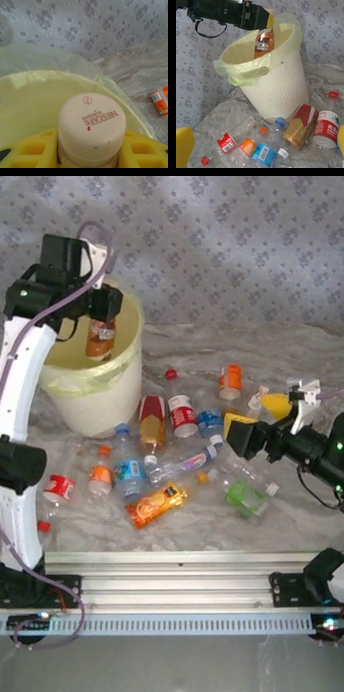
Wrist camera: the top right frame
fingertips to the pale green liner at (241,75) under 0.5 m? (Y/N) Y
